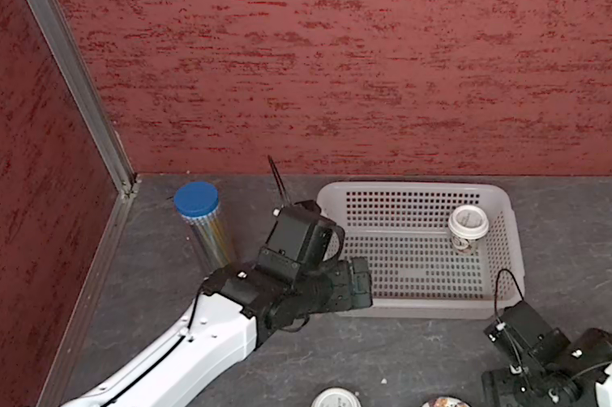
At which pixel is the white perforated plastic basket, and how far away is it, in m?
(403, 231), 1.130 m
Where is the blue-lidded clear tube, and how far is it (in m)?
(197, 199), 0.916 m
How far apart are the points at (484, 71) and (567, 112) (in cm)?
20.0
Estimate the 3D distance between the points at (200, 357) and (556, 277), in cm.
74.8
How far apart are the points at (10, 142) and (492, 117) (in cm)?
82.9
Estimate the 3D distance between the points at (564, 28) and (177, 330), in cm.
81.2
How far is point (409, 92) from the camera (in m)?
1.106
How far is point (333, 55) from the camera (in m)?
1.042
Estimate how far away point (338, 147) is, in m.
1.218
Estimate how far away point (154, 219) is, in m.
1.183
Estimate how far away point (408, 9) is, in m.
0.973
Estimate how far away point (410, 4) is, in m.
0.964
